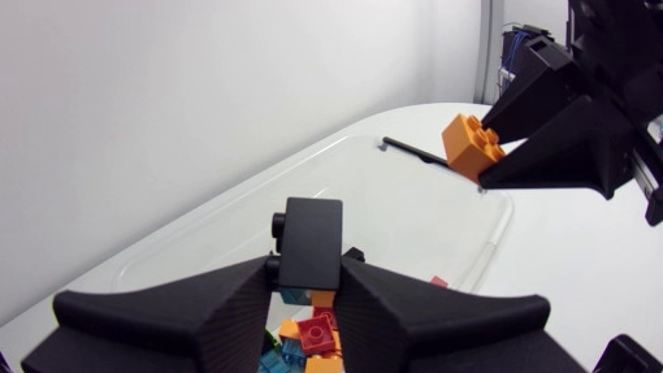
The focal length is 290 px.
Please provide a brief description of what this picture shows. Two black robotic grippers each hold a toy brick, one black and one orange, near a clear plastic container and a small pile of colourful bricks on a white surface.
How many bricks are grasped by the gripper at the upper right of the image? One brick
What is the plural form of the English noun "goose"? The plural form of "goose" is "geese".
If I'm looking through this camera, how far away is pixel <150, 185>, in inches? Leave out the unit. 17.0
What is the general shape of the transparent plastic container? Rectangular with rounded corners
